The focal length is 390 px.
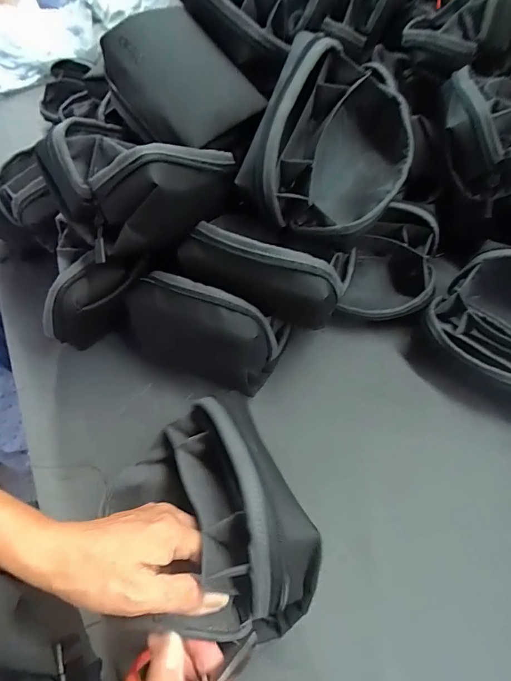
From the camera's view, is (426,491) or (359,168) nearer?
(359,168)

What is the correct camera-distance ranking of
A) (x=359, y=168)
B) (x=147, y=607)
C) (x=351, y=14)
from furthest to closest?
(x=351, y=14)
(x=359, y=168)
(x=147, y=607)

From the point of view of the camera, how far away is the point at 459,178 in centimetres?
46.9

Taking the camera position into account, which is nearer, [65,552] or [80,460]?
[65,552]

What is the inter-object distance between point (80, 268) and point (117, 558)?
27.8 cm

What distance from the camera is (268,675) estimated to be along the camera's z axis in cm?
41.2

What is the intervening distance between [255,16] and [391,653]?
0.72 meters

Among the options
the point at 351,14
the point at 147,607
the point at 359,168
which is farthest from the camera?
the point at 351,14

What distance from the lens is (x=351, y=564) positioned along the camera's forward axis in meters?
0.47

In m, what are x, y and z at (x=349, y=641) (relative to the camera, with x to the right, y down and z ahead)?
(0.106, 0.342, 0.438)

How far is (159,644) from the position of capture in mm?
228

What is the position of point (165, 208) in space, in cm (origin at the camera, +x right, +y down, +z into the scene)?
(-8.3, -12.2, 35.6)

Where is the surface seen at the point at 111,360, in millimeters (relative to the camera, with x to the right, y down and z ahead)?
(-192, 26, 513)

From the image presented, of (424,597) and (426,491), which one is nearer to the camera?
(424,597)

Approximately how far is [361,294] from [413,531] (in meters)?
0.31

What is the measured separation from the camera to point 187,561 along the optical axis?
0.25 meters

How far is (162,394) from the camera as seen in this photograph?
1.520 ft

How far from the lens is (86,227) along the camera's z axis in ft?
1.18

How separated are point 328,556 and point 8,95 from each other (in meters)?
1.54

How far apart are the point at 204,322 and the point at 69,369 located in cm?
24.7

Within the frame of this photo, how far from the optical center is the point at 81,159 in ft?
1.16

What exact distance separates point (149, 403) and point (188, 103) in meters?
0.39

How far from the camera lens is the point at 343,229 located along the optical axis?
14.75 inches
